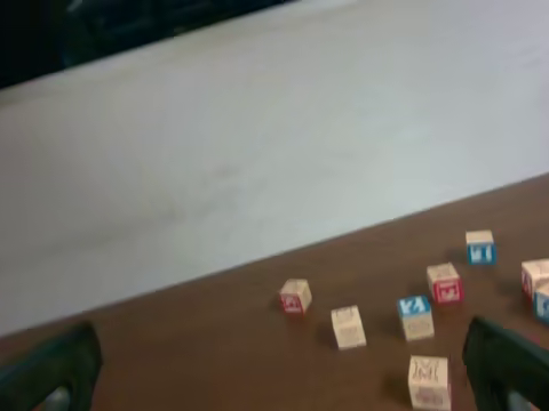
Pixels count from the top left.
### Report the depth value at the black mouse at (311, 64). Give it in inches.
I can't spot any black mouse.

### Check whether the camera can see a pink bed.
No.

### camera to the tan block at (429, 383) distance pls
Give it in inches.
It's 11.7 inches away.

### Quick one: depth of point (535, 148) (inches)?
Looks like 25.2 inches.

